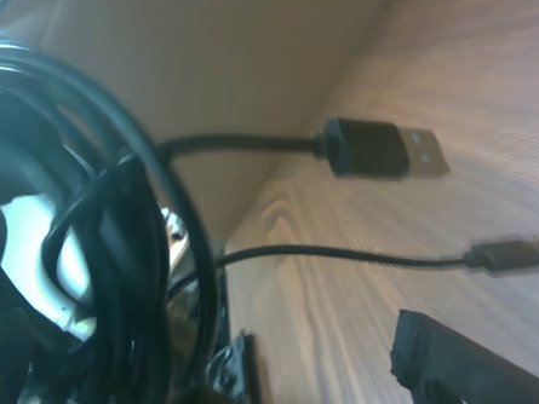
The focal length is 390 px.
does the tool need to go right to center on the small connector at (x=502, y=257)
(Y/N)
Y.
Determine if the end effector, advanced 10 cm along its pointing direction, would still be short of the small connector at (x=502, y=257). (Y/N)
Y.
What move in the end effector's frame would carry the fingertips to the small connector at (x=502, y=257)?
20.2 cm right, 9.2 cm down, 16.3 cm forward.
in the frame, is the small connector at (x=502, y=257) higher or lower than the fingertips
Higher.
